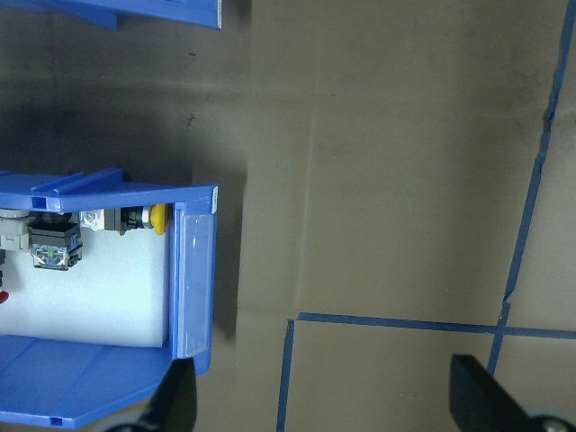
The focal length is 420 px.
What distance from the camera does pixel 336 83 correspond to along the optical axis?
0.41 metres

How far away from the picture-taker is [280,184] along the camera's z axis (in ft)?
1.43

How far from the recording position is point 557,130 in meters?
0.42

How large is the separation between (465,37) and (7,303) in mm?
553

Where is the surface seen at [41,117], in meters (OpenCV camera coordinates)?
(-0.252, -0.099, 0.419)

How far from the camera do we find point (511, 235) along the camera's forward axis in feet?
1.47

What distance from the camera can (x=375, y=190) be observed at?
43.6 centimetres

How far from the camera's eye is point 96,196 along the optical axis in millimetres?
319

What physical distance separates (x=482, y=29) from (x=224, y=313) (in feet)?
1.30

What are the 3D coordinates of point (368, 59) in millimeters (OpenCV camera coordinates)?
(74, -151, 403)

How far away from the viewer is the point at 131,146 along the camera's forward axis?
42.6cm

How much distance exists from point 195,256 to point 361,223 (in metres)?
0.18

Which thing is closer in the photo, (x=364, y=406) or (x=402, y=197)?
(x=402, y=197)

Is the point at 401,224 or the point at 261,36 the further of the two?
the point at 401,224

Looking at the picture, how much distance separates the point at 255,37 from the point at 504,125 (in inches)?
10.33

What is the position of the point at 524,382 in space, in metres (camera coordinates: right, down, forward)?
(0.278, 0.199, 0.495)

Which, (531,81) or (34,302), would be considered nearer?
(531,81)

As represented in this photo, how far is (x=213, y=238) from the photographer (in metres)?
0.40

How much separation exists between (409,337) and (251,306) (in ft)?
0.61

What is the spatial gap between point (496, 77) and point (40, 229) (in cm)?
46.1

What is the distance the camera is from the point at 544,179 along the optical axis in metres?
0.43
